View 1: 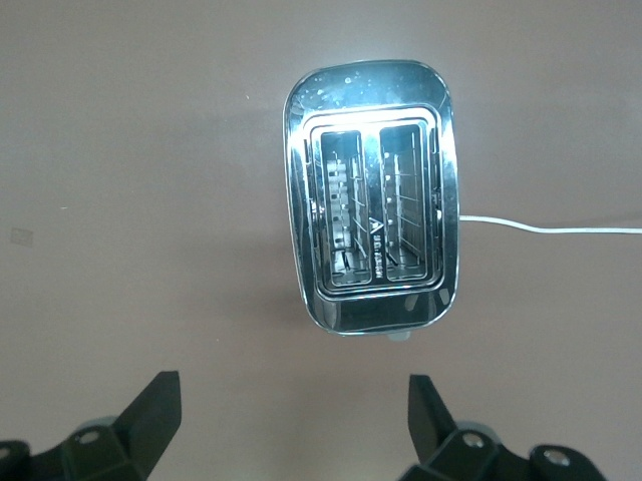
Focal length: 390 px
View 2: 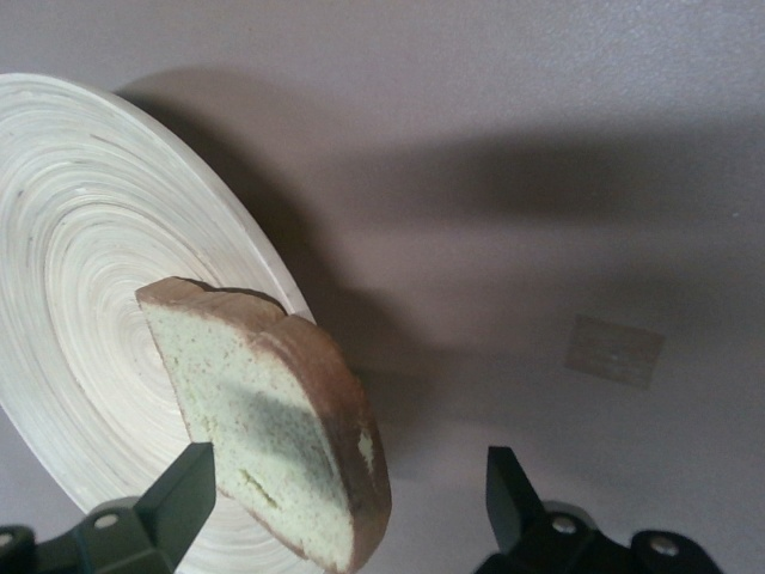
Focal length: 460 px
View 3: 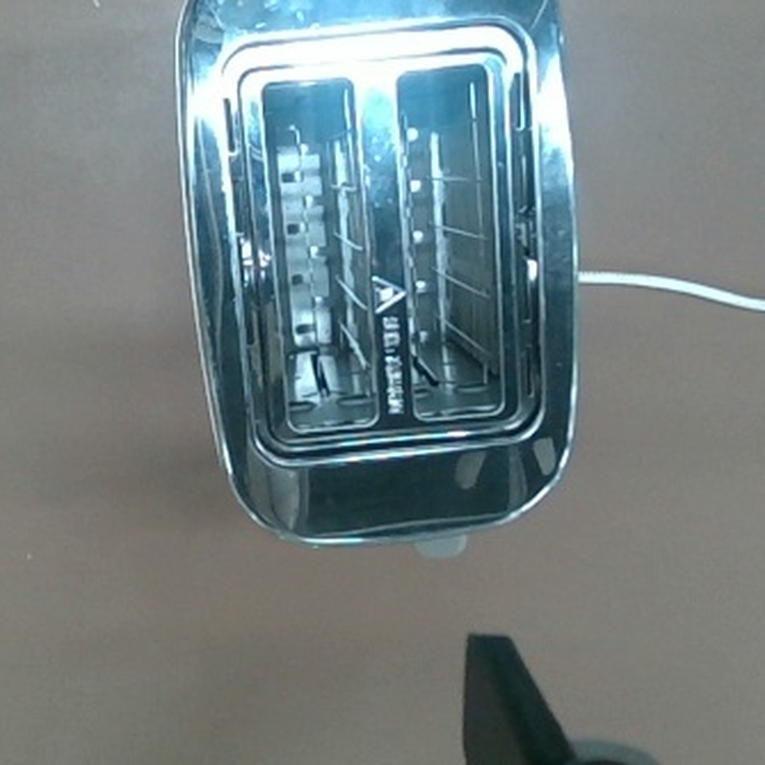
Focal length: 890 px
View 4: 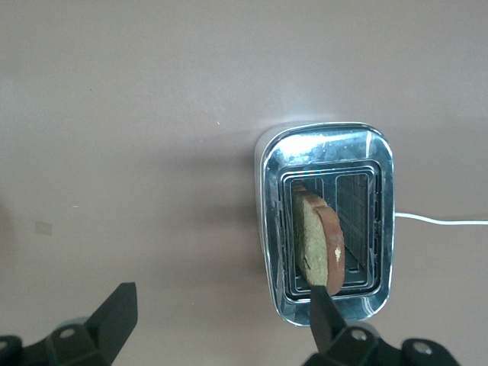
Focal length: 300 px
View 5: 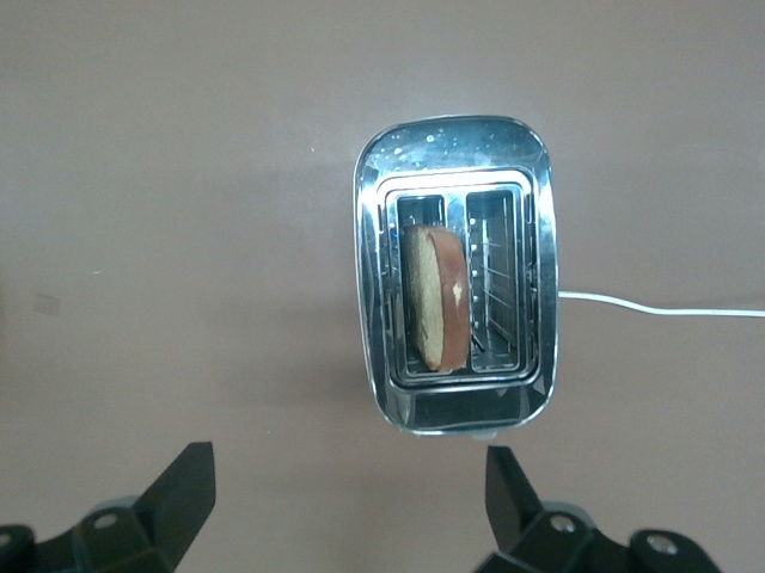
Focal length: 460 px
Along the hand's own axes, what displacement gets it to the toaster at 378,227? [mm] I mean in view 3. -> Right: 55 mm, up: 79 mm, forward: 195 mm.
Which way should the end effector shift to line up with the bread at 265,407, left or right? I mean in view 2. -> Left.
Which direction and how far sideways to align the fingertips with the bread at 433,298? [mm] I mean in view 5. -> Right: 46 mm.
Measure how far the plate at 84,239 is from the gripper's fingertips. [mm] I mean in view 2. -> 200 mm.
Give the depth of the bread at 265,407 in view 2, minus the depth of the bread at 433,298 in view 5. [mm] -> -157 mm.
